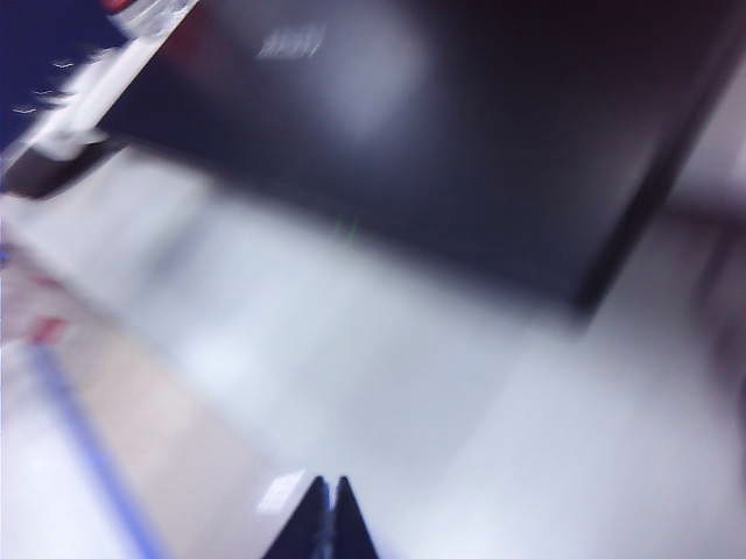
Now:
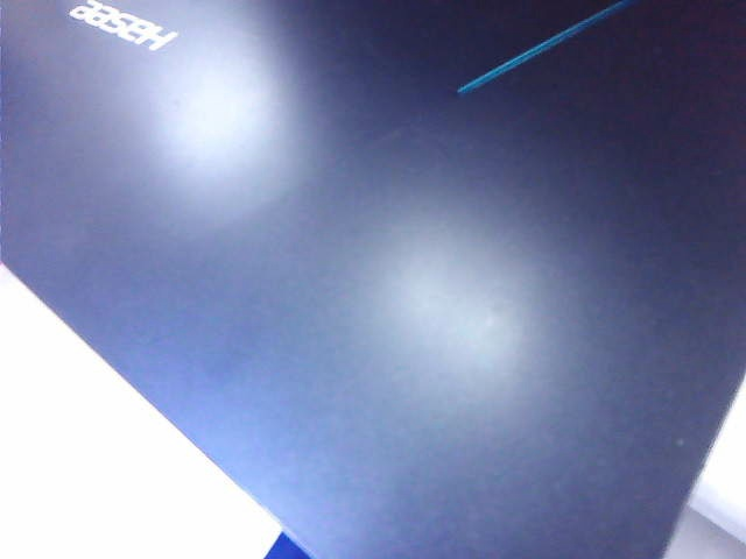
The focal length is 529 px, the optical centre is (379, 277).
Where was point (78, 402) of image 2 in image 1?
[296, 299]
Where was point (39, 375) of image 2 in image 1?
[267, 288]
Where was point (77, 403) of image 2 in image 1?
[295, 300]
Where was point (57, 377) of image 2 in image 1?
[280, 287]
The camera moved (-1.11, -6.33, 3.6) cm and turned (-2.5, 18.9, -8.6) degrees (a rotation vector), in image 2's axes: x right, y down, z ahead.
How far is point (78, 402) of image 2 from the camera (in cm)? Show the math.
Match in image 1: (296, 299)
Lens distortion: small
With the camera's turn undone = (296, 299) rotated by (2.5, -18.9, 8.6) degrees = (100, 249)
Shift in y = 249 − 402 = -153 px
Pixels from centre = 249 − 277 = -28 px
Depth = (focal length × move down − pixels from centre × move ahead) / shift = (529 × (-6.33) − (-28) × 3.6) / (-153) = (-3348.57 − (-100.8)) / (-153) = -3247.77 / (-153) = 21.2 cm
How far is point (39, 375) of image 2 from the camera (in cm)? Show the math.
Match in image 1: (267, 288)
Lens distortion: small
With the camera's turn undone = (267, 288) rotated by (2.5, -18.9, 8.6) degrees = (65, 231)
Shift in y = 231 − 375 = -144 px
Pixels from centre = 231 − 277 = -46 px
Depth = (focal length × move down − pixels from centre × move ahead) / shift = (529 × (-6.33) − (-46) × 3.6) / (-144) = (-3348.57 − (-165.6)) / (-144) = -3182.97 / (-144) = 22.1 cm
